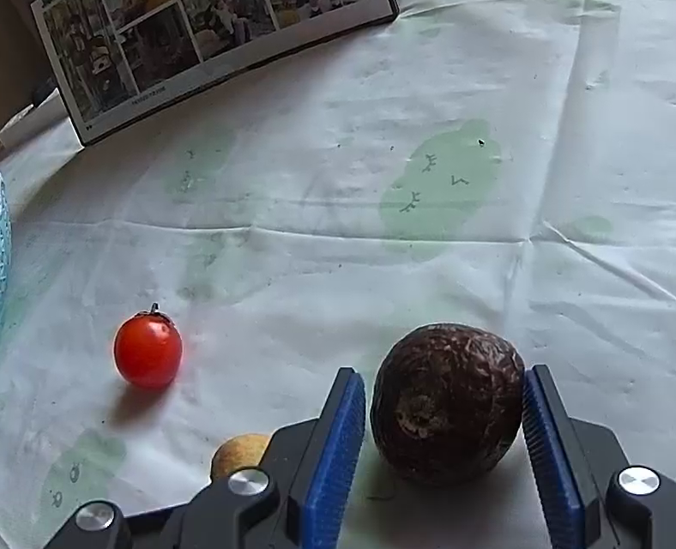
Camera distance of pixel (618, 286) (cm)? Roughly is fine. 13 cm.
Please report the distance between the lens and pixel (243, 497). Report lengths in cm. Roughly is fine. 8 cm.
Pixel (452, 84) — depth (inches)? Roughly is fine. 9 in.
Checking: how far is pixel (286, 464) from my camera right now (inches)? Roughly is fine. 3 in.
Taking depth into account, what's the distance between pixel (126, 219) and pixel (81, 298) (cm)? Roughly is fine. 6 cm.
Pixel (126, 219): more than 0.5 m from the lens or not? No.
